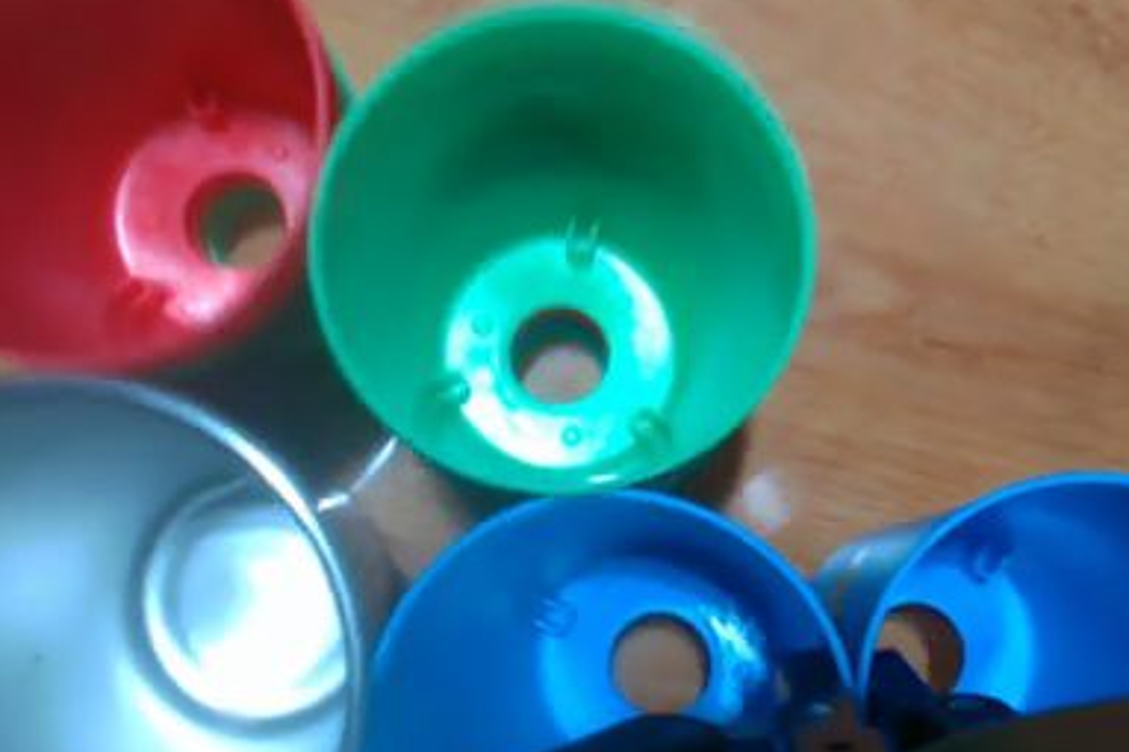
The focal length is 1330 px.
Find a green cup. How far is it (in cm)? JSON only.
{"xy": [564, 196], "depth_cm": 28.4}
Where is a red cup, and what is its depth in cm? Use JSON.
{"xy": [81, 92], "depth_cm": 26.2}
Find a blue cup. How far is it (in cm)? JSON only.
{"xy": [1109, 588], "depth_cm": 24.5}
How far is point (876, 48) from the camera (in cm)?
33.5
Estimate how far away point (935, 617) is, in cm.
27.9
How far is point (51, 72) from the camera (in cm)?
25.0
